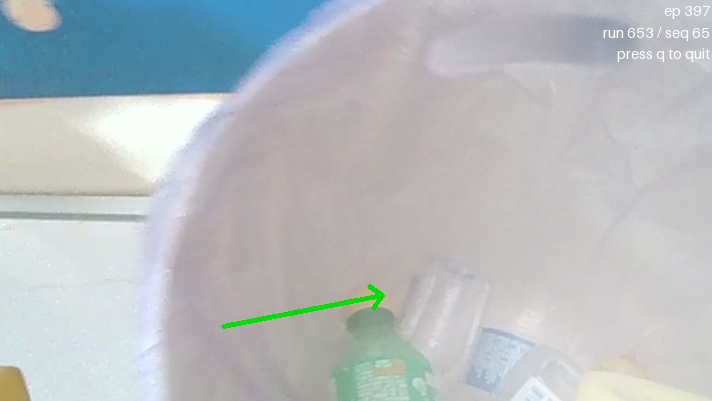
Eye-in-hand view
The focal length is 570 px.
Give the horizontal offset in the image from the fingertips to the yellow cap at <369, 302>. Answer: 4.5 cm right
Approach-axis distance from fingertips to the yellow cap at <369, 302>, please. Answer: ~22.9 cm
